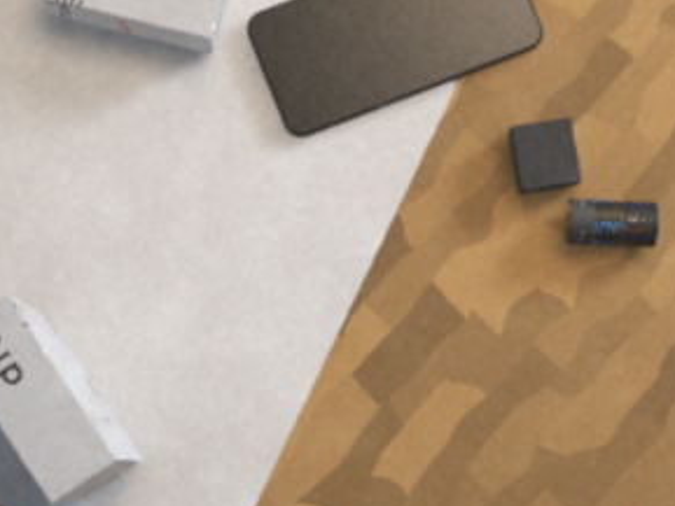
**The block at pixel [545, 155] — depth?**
105.3 cm

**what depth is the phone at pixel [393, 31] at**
107.1 cm

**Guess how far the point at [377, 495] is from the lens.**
105.0 cm

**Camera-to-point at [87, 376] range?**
105.0 cm

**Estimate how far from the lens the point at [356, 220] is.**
106.6 cm

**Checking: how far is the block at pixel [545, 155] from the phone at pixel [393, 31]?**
11.2 cm

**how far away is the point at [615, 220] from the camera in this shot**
104.5 cm

